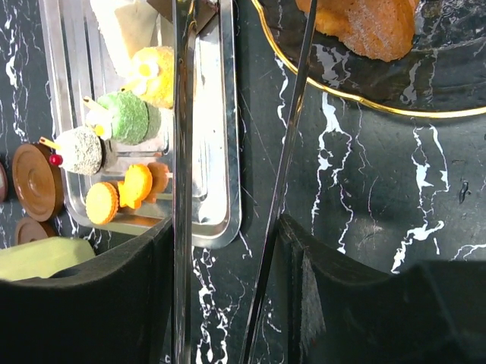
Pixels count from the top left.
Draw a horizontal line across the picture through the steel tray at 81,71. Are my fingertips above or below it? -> Below.
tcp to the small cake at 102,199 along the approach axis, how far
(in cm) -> 12.1 cm.
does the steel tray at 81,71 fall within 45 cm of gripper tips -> Yes.
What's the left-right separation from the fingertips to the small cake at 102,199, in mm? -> 149 mm to the left.
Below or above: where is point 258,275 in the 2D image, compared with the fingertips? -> Below.
